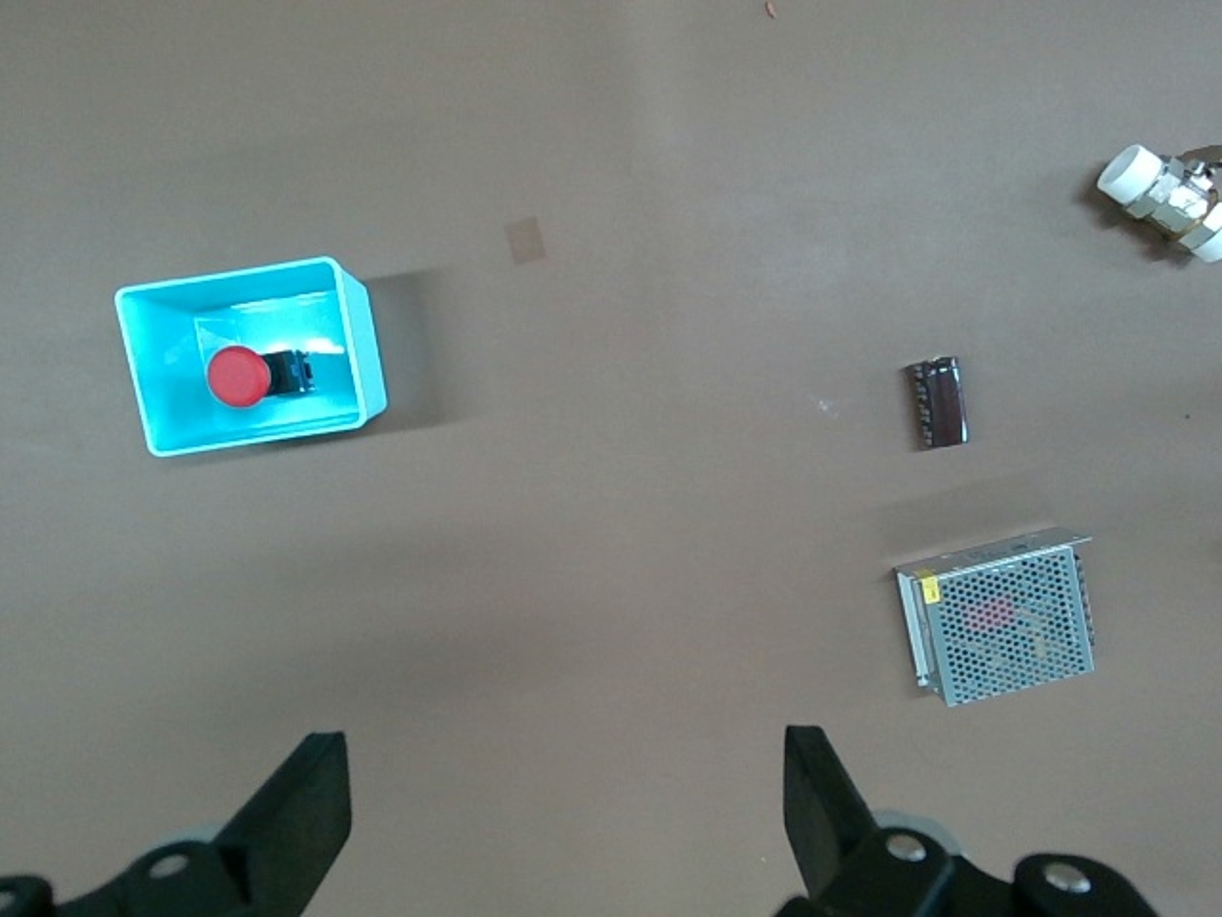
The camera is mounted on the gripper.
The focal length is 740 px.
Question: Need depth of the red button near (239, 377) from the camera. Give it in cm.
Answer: 45.9 cm

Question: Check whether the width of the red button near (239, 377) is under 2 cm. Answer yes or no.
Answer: no

